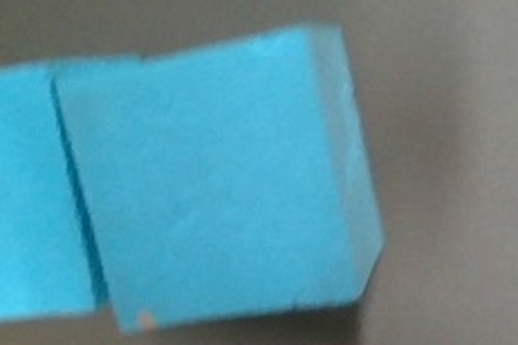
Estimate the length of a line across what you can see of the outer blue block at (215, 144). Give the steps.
True size ≈ 5.9 cm
Edges: (198, 50), (248, 314)
Size in the image = √((248 - 198)² + (314 - 50)²) = 269 px
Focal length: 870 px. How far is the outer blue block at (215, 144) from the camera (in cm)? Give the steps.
Depth = focal length · true size / size in the image = 870 · 5.9 / 269 = 19.1 cm
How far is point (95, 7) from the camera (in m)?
0.24
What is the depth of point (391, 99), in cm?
23.9
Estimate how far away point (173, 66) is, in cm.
18.4
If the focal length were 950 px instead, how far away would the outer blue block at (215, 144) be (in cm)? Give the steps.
Depth = focal length · true size / size in the image = 950 · 5.9 / 269 = 20.8 cm
